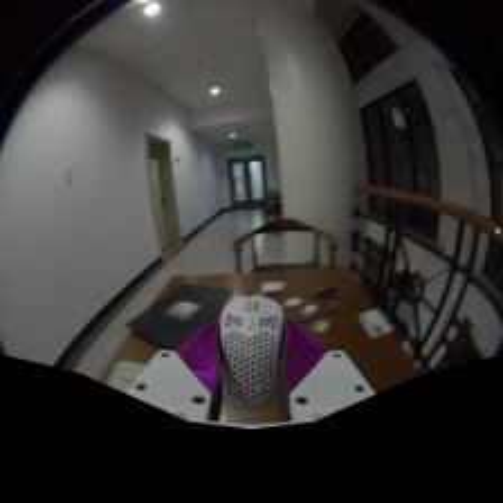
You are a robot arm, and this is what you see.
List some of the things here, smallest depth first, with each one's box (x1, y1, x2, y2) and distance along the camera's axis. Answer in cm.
light green object: [108, 362, 144, 391], 29.8 cm
white card: [357, 310, 393, 339], 41.1 cm
black laptop: [128, 285, 234, 350], 51.2 cm
wooden chair: [234, 218, 339, 272], 141.7 cm
glass double door: [229, 157, 265, 209], 678.5 cm

